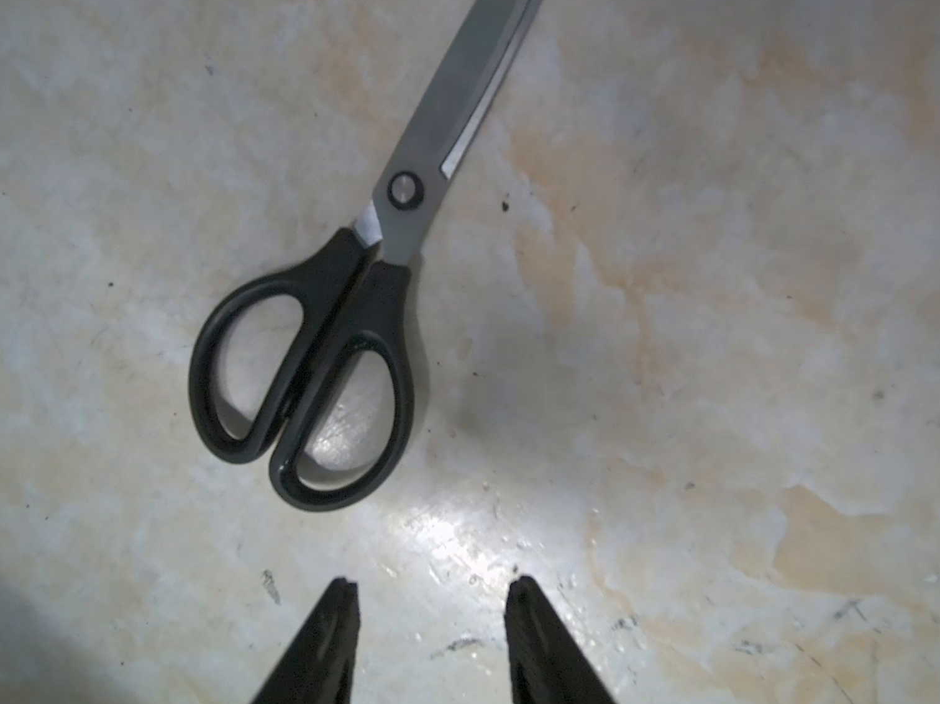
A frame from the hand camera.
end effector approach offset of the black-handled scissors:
49 mm
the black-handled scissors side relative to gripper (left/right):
left
